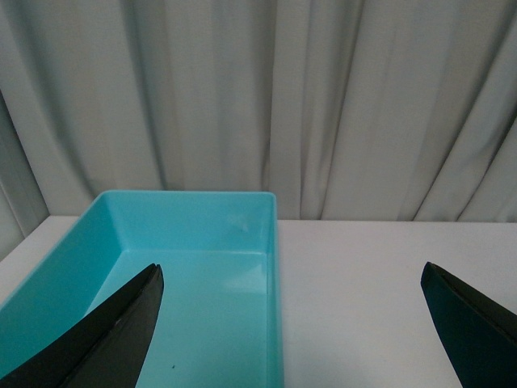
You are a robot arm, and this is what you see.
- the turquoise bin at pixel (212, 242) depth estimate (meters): 0.477
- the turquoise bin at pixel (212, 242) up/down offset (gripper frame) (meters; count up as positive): -0.225
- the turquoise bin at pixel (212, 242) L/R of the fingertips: left
